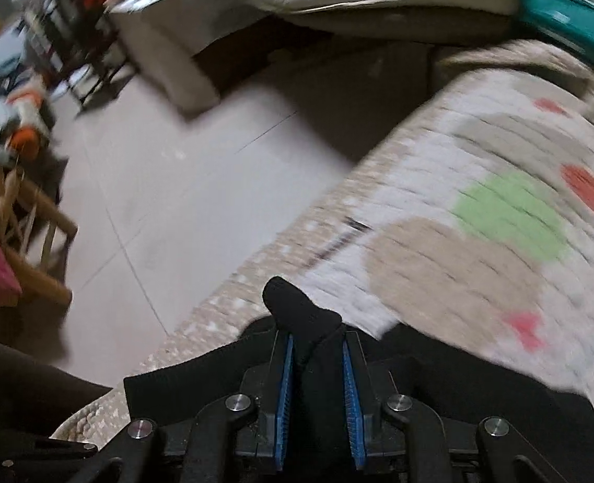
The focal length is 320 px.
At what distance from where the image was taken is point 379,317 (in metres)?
0.201

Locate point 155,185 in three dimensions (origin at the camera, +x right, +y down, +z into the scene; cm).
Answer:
(-41.7, -16.7, 87.7)

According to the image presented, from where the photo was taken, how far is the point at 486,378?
0.151 metres

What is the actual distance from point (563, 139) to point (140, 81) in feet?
5.625

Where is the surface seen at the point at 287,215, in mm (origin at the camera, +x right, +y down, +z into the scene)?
(-21, -58, 713)

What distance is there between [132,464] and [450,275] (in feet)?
0.684

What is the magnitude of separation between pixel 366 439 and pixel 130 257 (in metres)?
0.830

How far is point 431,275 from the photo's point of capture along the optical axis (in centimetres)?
20.6

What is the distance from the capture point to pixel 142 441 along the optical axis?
0.060m

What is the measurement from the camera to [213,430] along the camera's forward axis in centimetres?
6.6

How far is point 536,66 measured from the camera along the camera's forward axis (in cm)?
28.5

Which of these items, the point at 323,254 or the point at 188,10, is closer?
the point at 323,254

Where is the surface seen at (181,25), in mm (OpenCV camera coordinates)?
(-362, -666, 782)

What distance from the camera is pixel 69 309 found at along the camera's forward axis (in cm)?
72.5

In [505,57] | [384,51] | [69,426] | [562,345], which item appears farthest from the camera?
[384,51]

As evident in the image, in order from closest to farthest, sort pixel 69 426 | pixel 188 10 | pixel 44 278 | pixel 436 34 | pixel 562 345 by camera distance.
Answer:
pixel 562 345 → pixel 69 426 → pixel 436 34 → pixel 44 278 → pixel 188 10

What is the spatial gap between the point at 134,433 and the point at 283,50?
116.1 centimetres

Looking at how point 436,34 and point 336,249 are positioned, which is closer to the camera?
point 336,249

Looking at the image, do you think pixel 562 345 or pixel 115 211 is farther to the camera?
pixel 115 211

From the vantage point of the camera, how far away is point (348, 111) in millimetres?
848

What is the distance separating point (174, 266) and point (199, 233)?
99 mm

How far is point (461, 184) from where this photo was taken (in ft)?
0.778

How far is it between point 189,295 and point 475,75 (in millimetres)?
660
